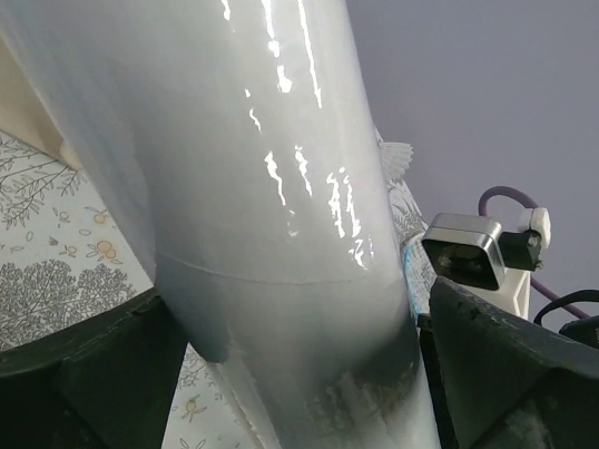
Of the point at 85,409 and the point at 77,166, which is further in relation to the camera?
the point at 77,166

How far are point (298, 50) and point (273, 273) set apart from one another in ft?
0.148

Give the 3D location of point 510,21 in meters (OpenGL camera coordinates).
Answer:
(0.328, 0.315, -0.662)

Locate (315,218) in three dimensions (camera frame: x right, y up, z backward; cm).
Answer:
(0.3, 0.1, -9.2)

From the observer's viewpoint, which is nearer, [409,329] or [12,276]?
[409,329]

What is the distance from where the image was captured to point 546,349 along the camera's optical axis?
83mm

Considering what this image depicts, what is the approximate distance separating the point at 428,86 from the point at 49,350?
780mm

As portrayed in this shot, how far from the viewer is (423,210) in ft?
2.718

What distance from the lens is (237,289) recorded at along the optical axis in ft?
0.313

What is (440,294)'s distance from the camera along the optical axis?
13.4 centimetres

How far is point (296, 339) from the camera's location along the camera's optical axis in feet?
0.332

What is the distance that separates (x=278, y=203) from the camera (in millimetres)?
88

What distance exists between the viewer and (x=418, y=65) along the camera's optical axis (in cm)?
76.2

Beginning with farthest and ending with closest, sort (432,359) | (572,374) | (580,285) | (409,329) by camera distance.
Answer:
(580,285) → (432,359) → (409,329) → (572,374)

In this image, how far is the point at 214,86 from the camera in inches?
3.02

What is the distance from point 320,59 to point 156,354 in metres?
0.085

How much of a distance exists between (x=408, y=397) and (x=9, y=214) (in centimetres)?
31.0
